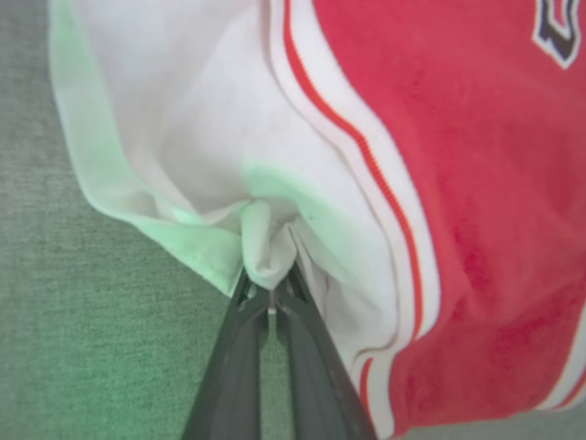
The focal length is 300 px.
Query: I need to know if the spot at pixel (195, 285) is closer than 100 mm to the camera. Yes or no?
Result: Yes
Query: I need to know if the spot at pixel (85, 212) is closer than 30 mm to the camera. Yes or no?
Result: No
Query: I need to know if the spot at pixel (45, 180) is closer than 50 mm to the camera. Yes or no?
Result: No
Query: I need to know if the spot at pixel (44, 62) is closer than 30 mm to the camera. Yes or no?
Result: No
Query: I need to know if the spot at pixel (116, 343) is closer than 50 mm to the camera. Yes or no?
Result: No
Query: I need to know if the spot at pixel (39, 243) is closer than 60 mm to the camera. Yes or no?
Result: No
